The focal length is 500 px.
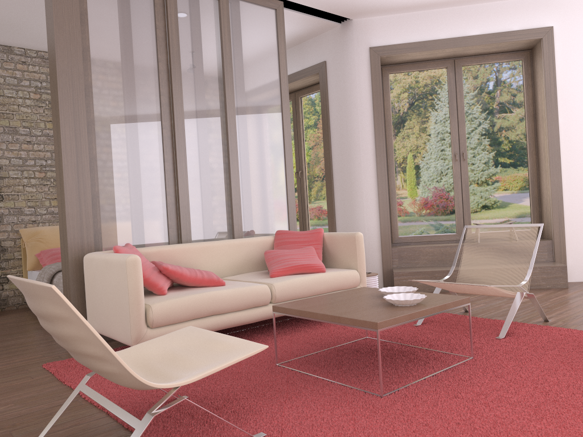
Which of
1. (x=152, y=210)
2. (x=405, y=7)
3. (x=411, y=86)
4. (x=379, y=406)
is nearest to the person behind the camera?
(x=379, y=406)

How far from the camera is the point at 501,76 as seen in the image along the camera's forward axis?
613 centimetres

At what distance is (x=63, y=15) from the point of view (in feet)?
12.9

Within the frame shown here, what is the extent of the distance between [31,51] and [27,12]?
1.19m

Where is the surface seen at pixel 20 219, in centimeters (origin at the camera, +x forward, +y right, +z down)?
(625, -336, 1)

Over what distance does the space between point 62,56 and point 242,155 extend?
179 cm

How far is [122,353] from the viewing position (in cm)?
242

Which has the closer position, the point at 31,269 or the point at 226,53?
the point at 226,53

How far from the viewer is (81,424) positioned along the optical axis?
7.96ft

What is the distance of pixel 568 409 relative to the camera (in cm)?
221

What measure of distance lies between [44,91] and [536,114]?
6127 mm

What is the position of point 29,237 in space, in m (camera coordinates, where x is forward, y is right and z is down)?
(6.14, -3.19, 0.23)

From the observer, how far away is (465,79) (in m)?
6.20

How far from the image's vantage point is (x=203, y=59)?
4793 mm

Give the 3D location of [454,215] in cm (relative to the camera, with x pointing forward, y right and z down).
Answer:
(625, 201, -3)

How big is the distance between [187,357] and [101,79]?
2.83m

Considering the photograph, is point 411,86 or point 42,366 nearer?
point 42,366

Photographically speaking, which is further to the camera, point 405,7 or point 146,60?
point 405,7

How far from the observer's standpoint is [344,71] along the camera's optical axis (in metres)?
6.20

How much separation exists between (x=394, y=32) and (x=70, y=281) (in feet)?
14.7

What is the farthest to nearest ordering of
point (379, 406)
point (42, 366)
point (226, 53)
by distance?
point (226, 53)
point (42, 366)
point (379, 406)

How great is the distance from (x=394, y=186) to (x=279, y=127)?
185 cm

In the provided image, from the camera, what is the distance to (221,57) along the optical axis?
4922 mm
